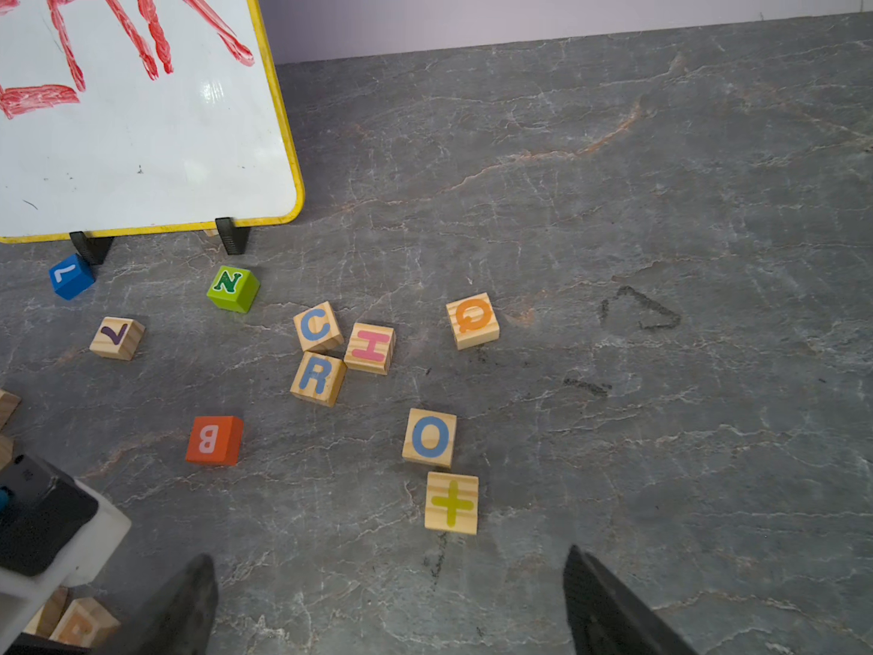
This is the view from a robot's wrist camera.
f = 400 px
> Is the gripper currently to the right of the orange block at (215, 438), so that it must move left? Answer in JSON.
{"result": true}
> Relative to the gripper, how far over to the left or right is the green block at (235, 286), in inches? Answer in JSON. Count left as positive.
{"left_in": 4.9}
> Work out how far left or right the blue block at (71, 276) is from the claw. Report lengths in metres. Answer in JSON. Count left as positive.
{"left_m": 0.292}
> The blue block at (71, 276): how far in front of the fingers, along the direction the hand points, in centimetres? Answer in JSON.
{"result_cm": 29.3}
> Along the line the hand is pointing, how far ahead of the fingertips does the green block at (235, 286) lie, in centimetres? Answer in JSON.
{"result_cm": 24.6}
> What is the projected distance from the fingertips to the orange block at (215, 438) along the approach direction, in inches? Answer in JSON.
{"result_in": 6.2}
